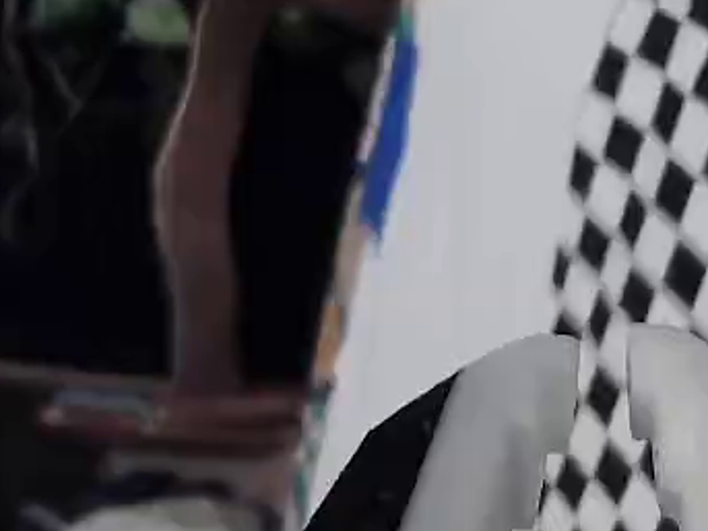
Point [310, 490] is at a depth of 74 centimetres.
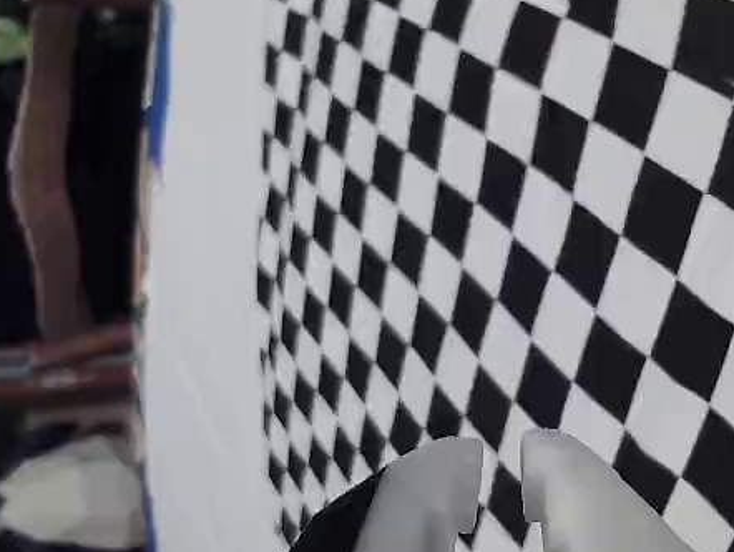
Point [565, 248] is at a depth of 22 centimetres.
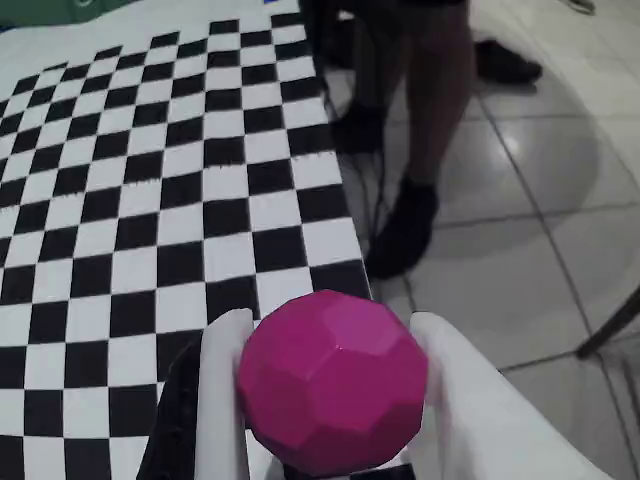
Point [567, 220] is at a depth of 129 centimetres.
